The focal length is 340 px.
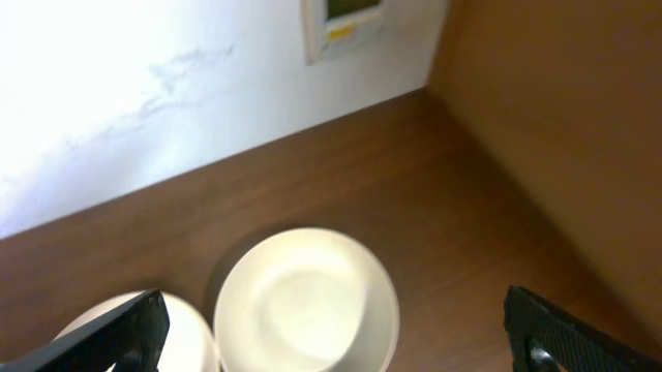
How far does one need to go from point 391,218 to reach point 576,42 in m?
0.30

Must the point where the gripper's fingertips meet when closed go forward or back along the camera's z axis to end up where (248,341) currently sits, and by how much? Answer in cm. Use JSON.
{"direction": "forward", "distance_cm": 29.5}

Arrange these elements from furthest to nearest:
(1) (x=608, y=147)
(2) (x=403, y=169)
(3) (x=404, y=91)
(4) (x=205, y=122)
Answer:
(3) (x=404, y=91)
(2) (x=403, y=169)
(4) (x=205, y=122)
(1) (x=608, y=147)

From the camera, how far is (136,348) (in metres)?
0.08

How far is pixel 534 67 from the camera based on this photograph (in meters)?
0.44

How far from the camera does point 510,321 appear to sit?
0.09 metres

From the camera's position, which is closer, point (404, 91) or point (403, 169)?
point (403, 169)

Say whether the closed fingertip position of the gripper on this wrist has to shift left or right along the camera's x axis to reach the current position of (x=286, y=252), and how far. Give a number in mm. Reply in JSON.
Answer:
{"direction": "left", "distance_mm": 54}

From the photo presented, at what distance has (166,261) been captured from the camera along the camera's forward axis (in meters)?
0.46

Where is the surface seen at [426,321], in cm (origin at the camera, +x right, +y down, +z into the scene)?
(12.1, 16.8, 40.9)

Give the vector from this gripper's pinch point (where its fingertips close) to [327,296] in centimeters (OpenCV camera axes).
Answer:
(-0.1, 10.7, 33.1)

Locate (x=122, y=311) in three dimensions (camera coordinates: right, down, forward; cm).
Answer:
(-4.8, 3.0, 7.8)

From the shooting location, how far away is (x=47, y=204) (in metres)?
0.47

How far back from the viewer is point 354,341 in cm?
39.7

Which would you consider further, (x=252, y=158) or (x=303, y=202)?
(x=252, y=158)

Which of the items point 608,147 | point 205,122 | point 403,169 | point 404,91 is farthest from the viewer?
point 404,91

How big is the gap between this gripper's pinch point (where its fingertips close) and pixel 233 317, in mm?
337

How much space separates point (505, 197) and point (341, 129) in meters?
0.28

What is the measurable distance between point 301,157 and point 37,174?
1.161 ft

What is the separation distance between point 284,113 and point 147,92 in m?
0.20

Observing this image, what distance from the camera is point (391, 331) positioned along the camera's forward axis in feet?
1.21

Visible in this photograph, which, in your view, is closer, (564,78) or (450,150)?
(564,78)

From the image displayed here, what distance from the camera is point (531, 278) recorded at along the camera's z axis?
1.429 ft

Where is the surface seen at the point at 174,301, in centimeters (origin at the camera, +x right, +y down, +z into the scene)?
(-18.4, 14.0, 40.0)

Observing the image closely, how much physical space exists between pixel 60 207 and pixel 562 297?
0.70m

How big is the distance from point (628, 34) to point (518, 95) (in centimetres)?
14.4

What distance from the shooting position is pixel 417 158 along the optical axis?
21.44 inches
